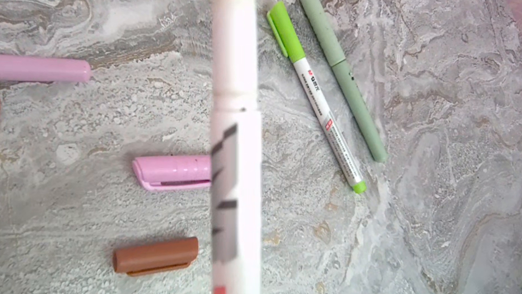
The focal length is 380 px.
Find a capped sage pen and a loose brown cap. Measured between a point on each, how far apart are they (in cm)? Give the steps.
Capped sage pen: at (344, 74), depth ~ 28.8 cm
Loose brown cap: at (155, 255), depth ~ 18.6 cm
Gap in the image plane ~ 15.8 cm
Depth gap = 28.8 - 18.6 = 10.2 cm
Straight-line distance = sqrt(gap in the image plane**2 + depth gap**2) = sqrt(15.8**2 + 10.2**2) = 18.8 cm
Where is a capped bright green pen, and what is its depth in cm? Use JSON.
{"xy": [317, 98], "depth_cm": 26.8}
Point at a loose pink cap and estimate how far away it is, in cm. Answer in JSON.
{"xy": [170, 173], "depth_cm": 19.9}
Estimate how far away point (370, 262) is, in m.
0.27
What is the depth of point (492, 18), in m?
0.47
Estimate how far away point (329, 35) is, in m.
0.29
